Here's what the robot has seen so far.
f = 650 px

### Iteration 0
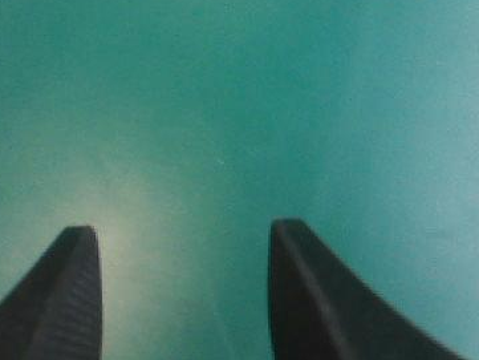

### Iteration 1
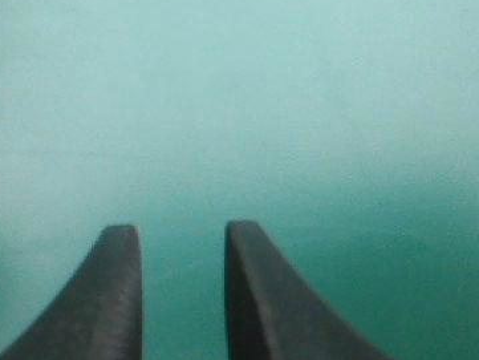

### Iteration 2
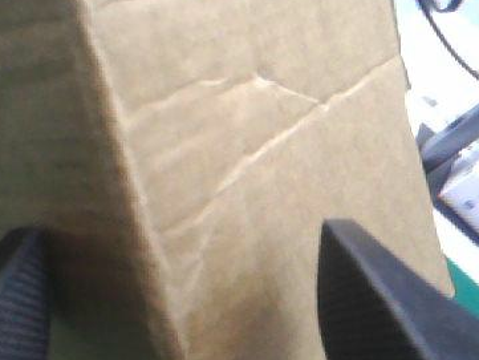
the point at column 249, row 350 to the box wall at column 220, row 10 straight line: 6.3 cm
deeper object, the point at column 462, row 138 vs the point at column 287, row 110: The point at column 462, row 138
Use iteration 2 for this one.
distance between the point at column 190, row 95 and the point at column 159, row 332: 3.9 cm
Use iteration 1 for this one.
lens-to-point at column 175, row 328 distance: 23.9 cm
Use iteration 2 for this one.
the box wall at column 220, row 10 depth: 12.2 cm
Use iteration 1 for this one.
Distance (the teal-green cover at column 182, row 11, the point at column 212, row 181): 6.7 cm
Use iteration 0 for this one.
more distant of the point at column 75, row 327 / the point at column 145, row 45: The point at column 145, row 45
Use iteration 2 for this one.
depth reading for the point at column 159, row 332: 10.8 cm
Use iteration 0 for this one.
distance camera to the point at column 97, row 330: 11.6 cm
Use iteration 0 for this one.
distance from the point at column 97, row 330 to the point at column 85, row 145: 18.3 cm
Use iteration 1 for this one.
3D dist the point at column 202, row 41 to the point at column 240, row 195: 6.2 cm
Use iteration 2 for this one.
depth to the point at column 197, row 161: 11.4 cm
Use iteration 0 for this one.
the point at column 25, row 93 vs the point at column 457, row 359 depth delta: 21.7 cm
